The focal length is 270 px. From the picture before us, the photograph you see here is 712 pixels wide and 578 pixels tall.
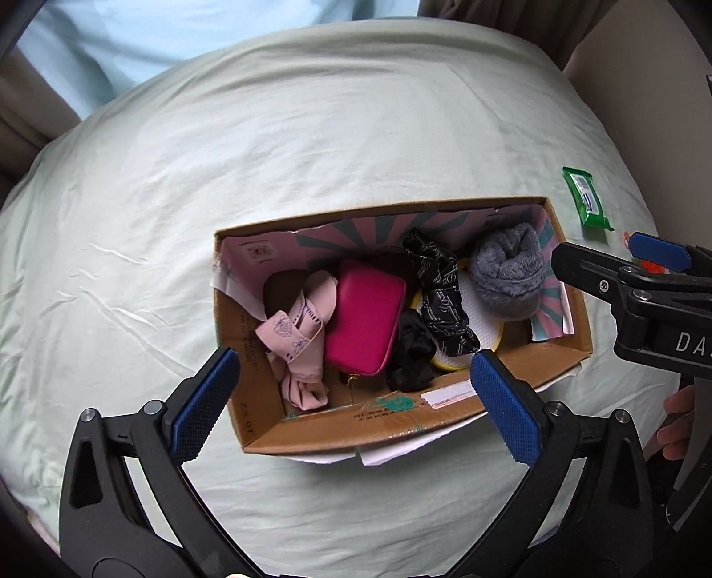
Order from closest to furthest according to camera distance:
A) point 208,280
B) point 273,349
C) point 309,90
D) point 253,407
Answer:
1. point 253,407
2. point 273,349
3. point 208,280
4. point 309,90

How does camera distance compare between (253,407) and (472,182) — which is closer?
(253,407)

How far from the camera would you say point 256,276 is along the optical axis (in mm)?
257

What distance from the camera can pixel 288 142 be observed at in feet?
1.109

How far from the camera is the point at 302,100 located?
1.187 ft

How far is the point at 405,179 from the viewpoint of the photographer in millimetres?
327

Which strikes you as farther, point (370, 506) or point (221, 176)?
point (221, 176)

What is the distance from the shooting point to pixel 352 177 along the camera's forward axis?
32.5cm

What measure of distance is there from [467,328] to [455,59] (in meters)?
0.522

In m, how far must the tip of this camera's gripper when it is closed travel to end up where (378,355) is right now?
0.113

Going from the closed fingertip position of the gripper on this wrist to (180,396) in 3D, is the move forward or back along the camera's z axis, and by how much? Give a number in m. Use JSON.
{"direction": "back", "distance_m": 0.059}

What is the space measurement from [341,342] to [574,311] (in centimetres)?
22.6

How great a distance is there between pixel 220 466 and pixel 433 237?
34.5 cm

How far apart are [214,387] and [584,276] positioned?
159mm

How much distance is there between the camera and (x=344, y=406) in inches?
9.77

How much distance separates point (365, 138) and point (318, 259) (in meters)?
0.194

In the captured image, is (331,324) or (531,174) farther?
(531,174)

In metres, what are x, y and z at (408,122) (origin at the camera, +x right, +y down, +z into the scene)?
(0.077, -0.222, 0.354)

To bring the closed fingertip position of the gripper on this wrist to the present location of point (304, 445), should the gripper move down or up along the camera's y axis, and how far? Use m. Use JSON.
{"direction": "down", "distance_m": 0.084}

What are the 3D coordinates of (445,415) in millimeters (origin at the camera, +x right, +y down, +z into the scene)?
(65, 103, 173)

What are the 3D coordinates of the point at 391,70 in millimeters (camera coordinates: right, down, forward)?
(62, -364, 388)

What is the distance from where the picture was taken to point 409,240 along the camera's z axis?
0.796ft

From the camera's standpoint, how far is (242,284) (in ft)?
0.738

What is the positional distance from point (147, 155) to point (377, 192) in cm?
39.4

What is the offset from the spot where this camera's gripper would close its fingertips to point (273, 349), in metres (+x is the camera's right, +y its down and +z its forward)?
(-0.069, 0.028, 0.086)

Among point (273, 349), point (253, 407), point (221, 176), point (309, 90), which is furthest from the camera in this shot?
point (309, 90)

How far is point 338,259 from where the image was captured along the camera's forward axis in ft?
0.902
